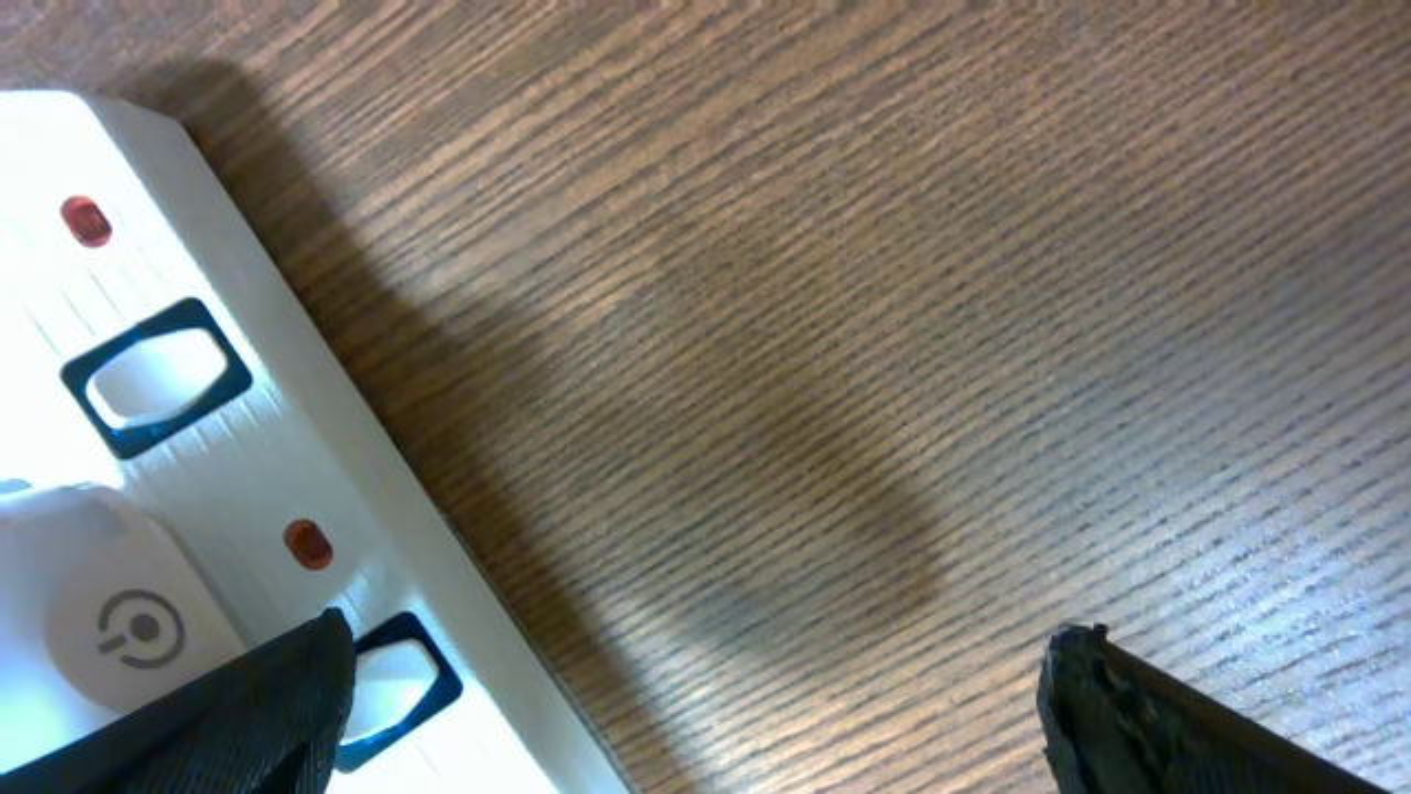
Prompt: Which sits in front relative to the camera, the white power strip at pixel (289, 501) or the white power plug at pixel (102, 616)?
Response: The white power plug.

